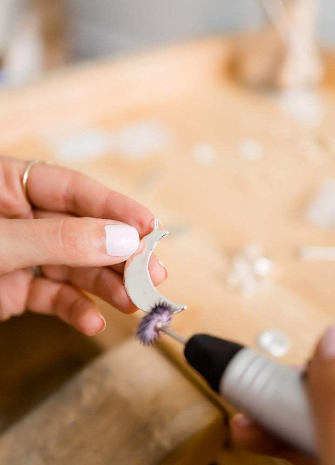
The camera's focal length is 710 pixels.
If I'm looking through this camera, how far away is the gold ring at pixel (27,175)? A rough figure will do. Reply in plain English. About 30 centimetres.
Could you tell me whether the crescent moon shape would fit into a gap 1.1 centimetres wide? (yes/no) No.
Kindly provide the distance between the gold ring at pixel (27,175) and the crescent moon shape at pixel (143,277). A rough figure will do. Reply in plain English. Around 8 centimetres, point to point.
